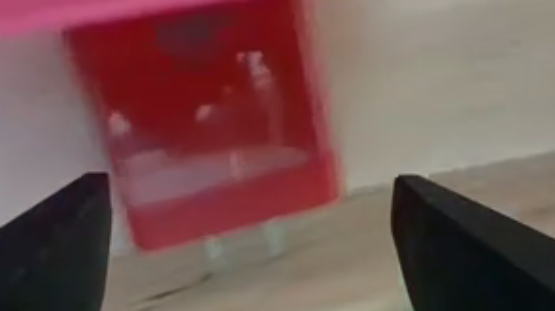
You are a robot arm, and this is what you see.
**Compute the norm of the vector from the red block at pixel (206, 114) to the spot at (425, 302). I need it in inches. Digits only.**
1.9

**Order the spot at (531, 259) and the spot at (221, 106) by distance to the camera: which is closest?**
spot at (531, 259)

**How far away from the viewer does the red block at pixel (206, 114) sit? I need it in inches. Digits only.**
4.5

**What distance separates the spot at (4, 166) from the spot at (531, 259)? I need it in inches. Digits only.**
4.4

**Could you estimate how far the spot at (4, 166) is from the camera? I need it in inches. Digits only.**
5.4

